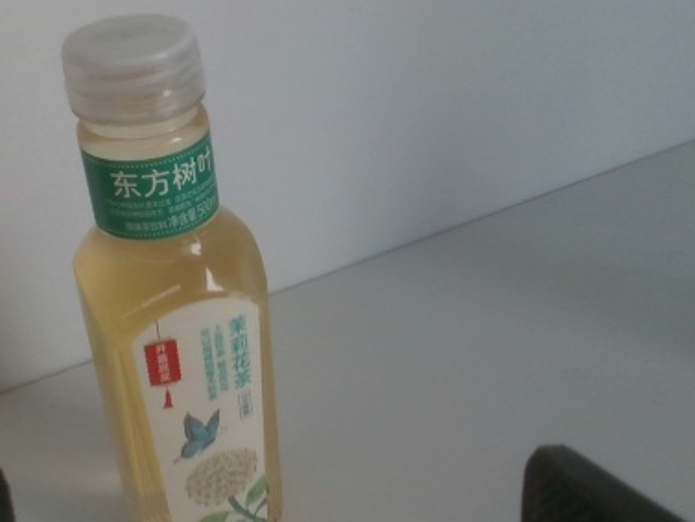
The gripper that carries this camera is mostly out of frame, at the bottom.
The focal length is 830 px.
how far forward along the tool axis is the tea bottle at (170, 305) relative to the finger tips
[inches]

5.4

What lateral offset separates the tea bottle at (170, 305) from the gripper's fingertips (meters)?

left: 0.028

